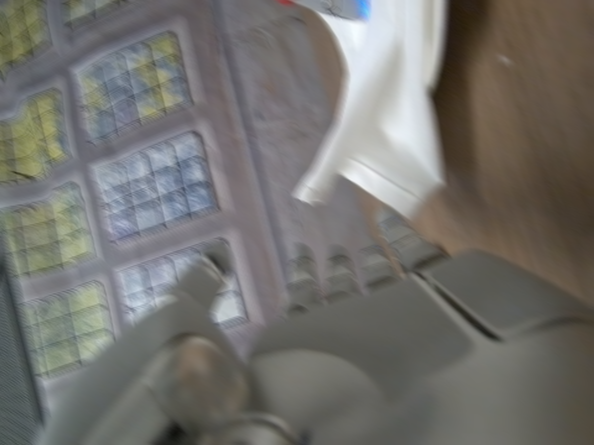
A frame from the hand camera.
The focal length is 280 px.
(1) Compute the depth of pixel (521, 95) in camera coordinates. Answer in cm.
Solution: 11.3 cm
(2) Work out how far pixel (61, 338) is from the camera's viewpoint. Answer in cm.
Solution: 66.1 cm
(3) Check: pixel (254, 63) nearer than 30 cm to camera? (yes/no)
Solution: no
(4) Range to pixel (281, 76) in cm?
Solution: 61.1 cm
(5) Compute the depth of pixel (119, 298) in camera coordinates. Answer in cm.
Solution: 62.5 cm
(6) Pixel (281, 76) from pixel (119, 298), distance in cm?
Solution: 58.4 cm
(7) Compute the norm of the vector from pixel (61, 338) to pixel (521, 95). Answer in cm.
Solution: 90.7 cm
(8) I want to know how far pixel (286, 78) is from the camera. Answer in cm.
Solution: 61.0 cm
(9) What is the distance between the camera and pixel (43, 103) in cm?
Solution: 69.4 cm
